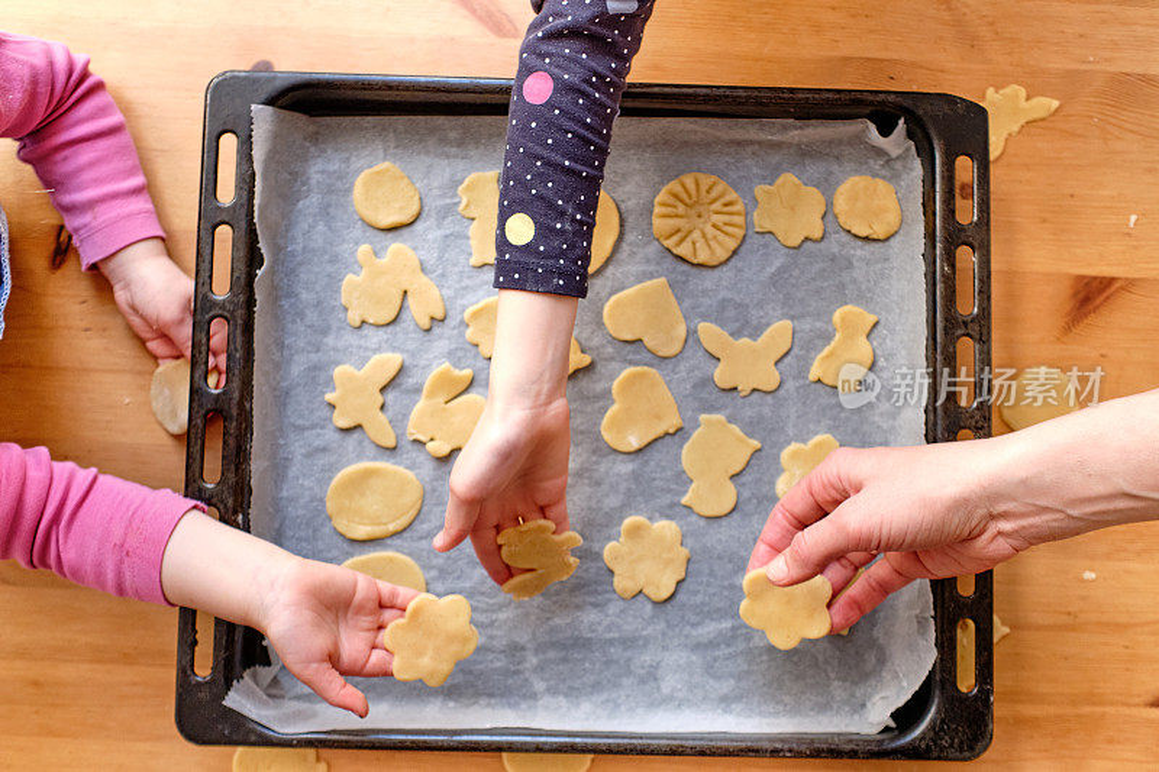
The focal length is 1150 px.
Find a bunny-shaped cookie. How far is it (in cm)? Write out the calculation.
Location: (445, 412)
Opposite edges: (432, 455), (459, 370)
Size in pixels = sqrt((459 - 432)**2 + (455 - 370)**2) = 89 px
Real size ~ 5.0 cm
Depth = focal length * real size / size in pixels = 1150 * 5.0 / 89 = 64.6 cm
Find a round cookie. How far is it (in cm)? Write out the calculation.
Location: (699, 219)
Opposite edges: (659, 191), (739, 245)
Size in pixels = sqrt((739 - 659)**2 + (245 - 191)**2) = 97 px
Real size ~ 5.5 cm
Depth = focal length * real size / size in pixels = 1150 * 5.5 / 97 = 65.2 cm
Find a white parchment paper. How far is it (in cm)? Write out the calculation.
Location: (580, 611)
Opposite edges: (261, 217), (933, 652)
Size in pixels = sqrt((933 - 261)**2 + (652 - 217)**2) = 801 px
Real size ~ 44.9 cm
Depth = focal length * real size / size in pixels = 1150 * 44.9 / 801 = 64.5 cm
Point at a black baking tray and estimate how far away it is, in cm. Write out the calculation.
Location: (454, 96)
Opposite edges: (193, 357), (987, 432)
Size in pixels = sqrt((987 - 193)**2 + (432 - 357)**2) = 798 px
Real size ~ 43.0 cm
Depth = focal length * real size / size in pixels = 1150 * 43.0 / 798 = 62.0 cm
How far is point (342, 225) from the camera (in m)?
0.655
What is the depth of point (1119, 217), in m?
0.682
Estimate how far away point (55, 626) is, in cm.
65.5
